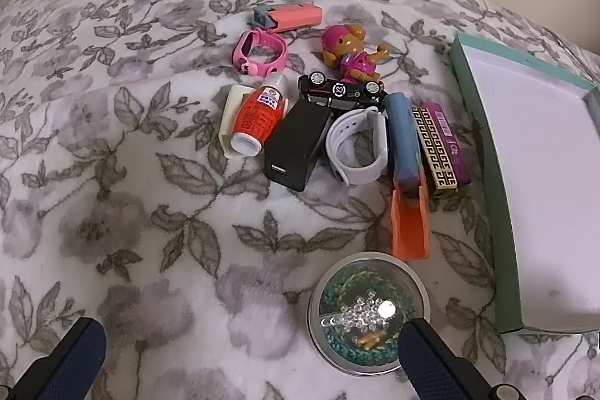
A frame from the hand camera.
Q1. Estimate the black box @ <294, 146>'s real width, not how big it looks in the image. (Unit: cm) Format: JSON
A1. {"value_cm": 3.3}

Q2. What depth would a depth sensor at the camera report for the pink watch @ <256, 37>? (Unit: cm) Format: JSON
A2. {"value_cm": 31.4}

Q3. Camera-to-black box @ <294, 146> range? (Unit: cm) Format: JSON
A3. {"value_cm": 21.4}

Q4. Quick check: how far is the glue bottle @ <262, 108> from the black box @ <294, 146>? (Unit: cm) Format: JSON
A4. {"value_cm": 3.6}

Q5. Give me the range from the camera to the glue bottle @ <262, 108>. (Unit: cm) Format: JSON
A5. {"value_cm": 22.4}

